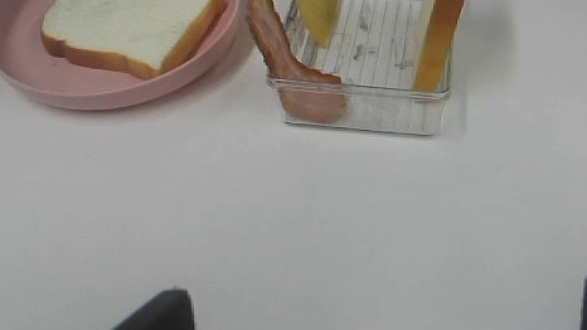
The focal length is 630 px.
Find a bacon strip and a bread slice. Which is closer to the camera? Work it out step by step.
Bacon strip: at (319, 107), depth ≈ 46.3 cm
Bread slice: at (134, 25), depth ≈ 51.2 cm
Compare the depths: 46.3 < 51.2
Closer: bacon strip
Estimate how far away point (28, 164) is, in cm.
45.5
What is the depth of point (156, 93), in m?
0.483
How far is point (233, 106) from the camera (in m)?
0.496
